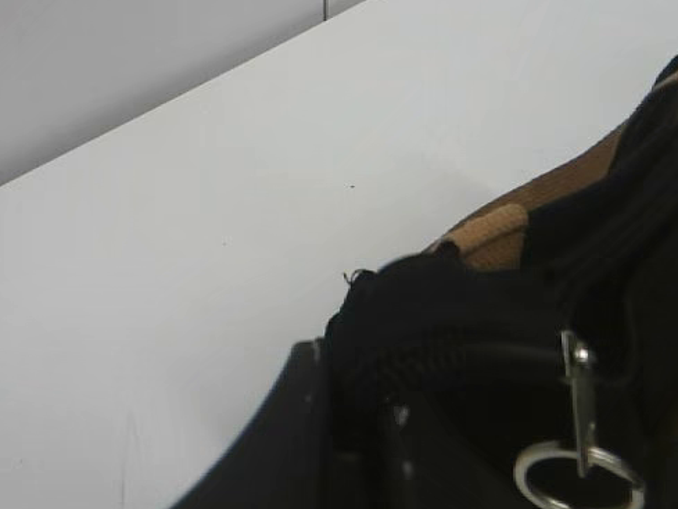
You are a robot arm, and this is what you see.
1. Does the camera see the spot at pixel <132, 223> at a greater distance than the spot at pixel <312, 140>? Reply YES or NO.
NO
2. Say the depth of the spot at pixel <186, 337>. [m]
0.382
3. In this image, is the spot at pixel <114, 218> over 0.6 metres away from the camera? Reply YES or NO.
NO
